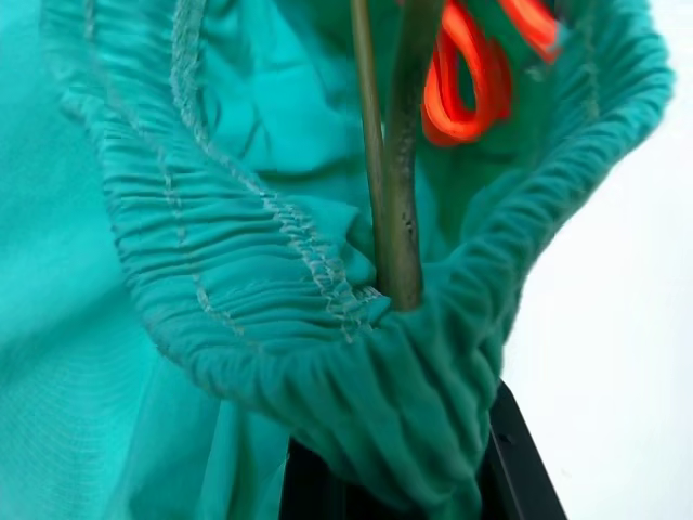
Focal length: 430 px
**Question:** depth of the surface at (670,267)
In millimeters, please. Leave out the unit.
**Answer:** 193

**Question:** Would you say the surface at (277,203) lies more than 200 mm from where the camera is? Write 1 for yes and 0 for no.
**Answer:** 0

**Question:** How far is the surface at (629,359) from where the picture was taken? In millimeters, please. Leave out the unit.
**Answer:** 183

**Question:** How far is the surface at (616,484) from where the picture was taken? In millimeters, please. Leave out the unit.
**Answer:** 177

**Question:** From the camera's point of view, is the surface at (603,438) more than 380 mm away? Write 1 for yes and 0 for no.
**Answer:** 0

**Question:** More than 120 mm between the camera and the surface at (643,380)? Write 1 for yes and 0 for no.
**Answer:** 1

